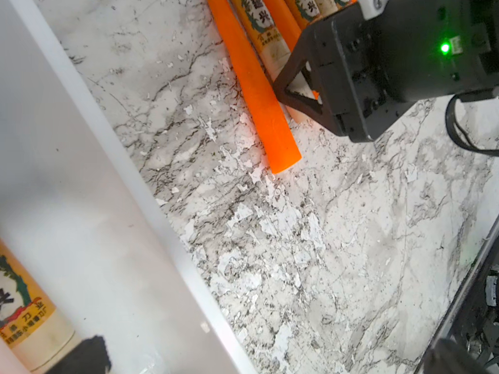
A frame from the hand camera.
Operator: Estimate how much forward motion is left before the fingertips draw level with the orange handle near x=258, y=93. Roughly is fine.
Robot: 19 centimeters
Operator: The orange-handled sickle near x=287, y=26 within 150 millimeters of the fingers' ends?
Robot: no
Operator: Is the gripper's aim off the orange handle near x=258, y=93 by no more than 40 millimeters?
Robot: yes
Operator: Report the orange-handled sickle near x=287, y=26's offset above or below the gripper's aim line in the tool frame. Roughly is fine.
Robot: up 6 centimeters
